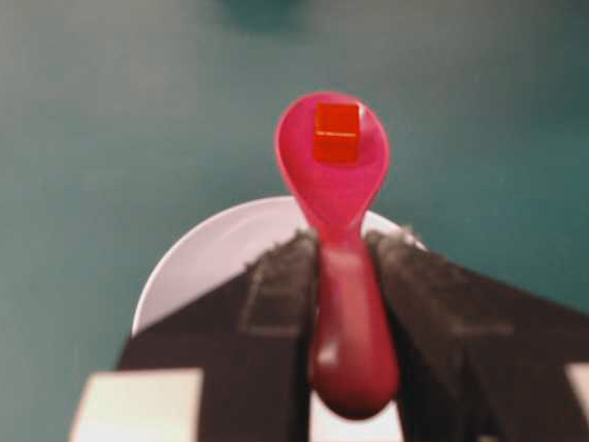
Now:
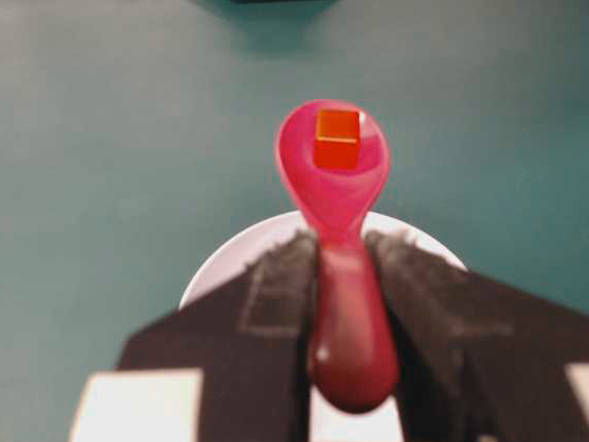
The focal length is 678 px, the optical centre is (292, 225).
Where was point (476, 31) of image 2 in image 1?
[470, 23]
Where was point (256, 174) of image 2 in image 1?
[234, 156]
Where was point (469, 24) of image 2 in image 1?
[463, 15]
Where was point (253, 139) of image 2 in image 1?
[233, 118]
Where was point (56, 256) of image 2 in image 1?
[17, 229]
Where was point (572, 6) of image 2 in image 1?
[568, 5]
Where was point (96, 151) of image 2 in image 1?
[66, 120]
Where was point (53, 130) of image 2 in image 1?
[22, 95]
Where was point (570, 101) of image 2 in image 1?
[561, 102]
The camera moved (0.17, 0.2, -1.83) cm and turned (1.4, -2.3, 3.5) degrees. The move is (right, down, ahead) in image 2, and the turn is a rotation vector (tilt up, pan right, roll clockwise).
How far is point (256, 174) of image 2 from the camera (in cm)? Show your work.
Match in image 1: (234, 156)
Lens distortion: small
With the camera's turn undone = (234, 156) rotated by (-1.4, 2.3, -3.5) degrees = (258, 176)
Shift in x = 258 - 256 = 2 px, too small to triangulate
Estimated depth: about 46.5 cm
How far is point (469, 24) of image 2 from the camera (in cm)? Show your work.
Match in image 1: (463, 15)
Lens distortion: small
With the camera's turn undone = (463, 15) rotated by (-1.4, 2.3, -3.5) degrees = (478, 20)
Shift in x = 478 - 469 = 9 px, too small to triangulate
Estimated depth: about 56.7 cm
